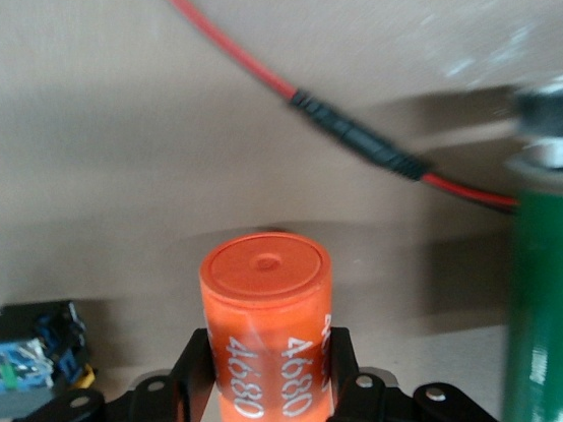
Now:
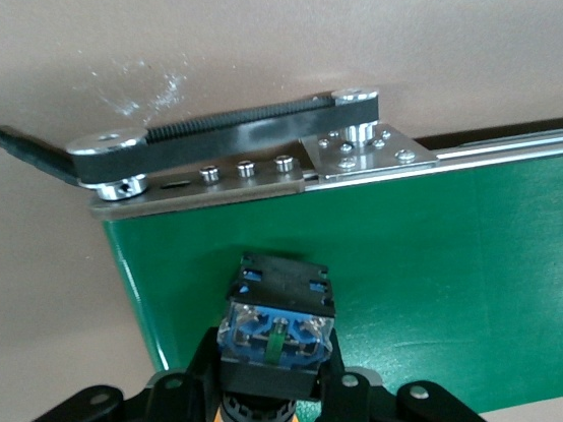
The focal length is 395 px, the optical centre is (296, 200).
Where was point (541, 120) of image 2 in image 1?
out of view
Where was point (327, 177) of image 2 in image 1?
out of view
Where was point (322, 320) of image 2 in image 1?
moved
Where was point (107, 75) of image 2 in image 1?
[443, 22]
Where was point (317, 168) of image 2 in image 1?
out of view
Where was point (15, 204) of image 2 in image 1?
[292, 191]
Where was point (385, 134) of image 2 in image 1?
out of view
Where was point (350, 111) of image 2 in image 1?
out of view
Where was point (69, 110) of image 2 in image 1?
[386, 68]
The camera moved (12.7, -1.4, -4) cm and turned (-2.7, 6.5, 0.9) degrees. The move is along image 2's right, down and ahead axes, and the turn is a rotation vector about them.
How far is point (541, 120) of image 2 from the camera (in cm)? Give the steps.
Match in image 1: out of view, so can't triangulate
Estimated depth ≈ 22.9 cm
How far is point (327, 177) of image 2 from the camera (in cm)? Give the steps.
Match in image 1: out of view, so can't triangulate
Estimated depth ≈ 15.4 cm
